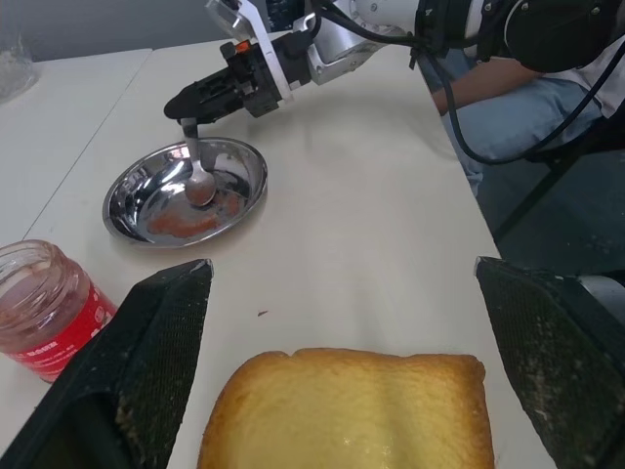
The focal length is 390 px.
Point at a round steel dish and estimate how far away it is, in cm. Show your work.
Pixel: (148, 212)
Edge pixels: (103, 221), (266, 166)
Span in pixels = sqrt((266 - 103)^2 + (221 - 166)^2) = 172 px
True span ≈ 13.8 cm
Depth = focal length * true span / span in pixels = 390 * 13.8 / 172 = 31.3 cm
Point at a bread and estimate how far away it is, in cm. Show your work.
Pixel: (317, 407)
Edge pixels: (214, 408), (485, 408)
Span in pixels = 485 - 214 = 271 px
True span ≈ 13.4 cm
Depth = focal length * true span / span in pixels = 390 * 13.4 / 271 = 19.3 cm
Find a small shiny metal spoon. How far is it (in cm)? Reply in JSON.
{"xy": [200, 188], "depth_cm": 34.8}
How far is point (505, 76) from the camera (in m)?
0.82
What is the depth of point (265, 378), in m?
0.20
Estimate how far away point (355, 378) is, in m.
0.20
